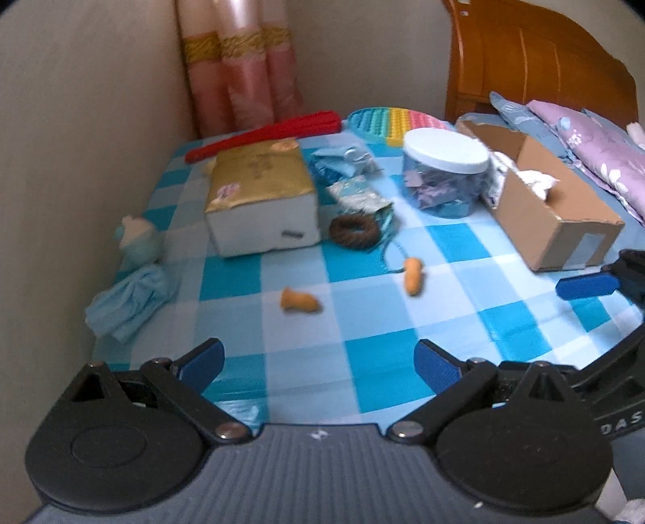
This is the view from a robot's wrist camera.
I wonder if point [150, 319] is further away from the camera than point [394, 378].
yes
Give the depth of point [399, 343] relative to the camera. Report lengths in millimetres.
207
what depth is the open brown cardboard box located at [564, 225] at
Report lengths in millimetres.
196
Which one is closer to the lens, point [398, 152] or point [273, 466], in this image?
point [273, 466]
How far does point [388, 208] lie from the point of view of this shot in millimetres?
288
